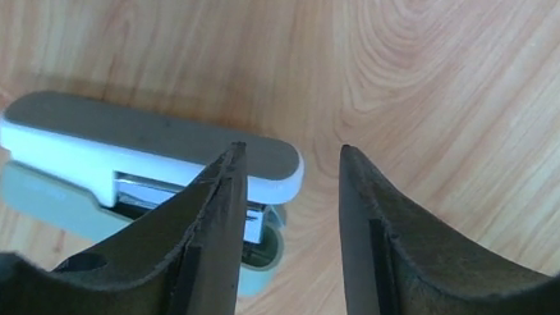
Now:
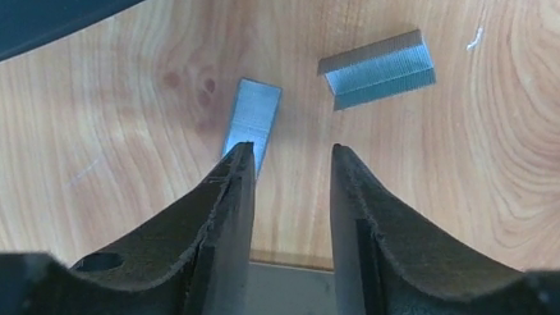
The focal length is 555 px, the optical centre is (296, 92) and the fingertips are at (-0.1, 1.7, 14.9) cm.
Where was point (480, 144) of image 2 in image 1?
[341, 23]
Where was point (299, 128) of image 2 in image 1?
out of view
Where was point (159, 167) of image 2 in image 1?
out of view
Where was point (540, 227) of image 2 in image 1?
[373, 124]
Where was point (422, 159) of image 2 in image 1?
[290, 27]
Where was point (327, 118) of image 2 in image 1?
out of view
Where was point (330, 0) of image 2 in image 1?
out of view
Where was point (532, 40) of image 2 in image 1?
out of view
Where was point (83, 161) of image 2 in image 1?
out of view
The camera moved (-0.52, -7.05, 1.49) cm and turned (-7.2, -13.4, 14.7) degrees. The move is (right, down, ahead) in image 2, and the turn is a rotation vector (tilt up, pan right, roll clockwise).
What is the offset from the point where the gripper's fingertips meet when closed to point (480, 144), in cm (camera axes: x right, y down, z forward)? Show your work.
Same point in image 1: (341, 23)
Lens distortion: small
Corrected for the turn = (341, 23) rotated by (7.2, 13.4, -14.7) degrees = (448, -81)
Parallax in y = -81 - 144 = -225 px
Pixels from centre = -81 - 92 = -173 px
Depth = (focal length * move down - pixels from centre * move ahead) / parallax = (555 * (-7.05) - (-173) * 1.49) / (-225) = (-3912.75 - (-257.77)) / (-225) = -3654.98 / (-225) = 16.2 cm
Right of the camera = (x - centre x) * depth / focal length = (480 - 296) * 16.2 / 555 = 5.4 cm
Down from the camera = (y - centre y) * depth / focal length = (144 - 92) * 16.2 / 555 = 1.5 cm
Offset = (right, down, depth) - fingertips = (5.4, 1.5, 16.2) - (-0.1, 1.7, 14.9) = (5.5, -0.2, 1.3) cm
Is that point where the fingertips would close? no
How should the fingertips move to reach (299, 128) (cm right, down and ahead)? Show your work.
Same point in image 1: out of view, so can't triangulate
Estimated depth ≈ 16.6 cm
Right of the camera = (x - centre x) * depth / focal length = (299 - 296) * 16.6 / 555 = 0.1 cm
Down from the camera = (y - centre y) * depth / focal length = (128 - 92) * 16.6 / 555 = 1.1 cm
Offset = (right, down, depth) - fingertips = (0.1, 1.1, 16.6) - (-0.1, 1.7, 14.9) = (0.2, -0.6, 1.7) cm
Is that point where the fingertips would close? no
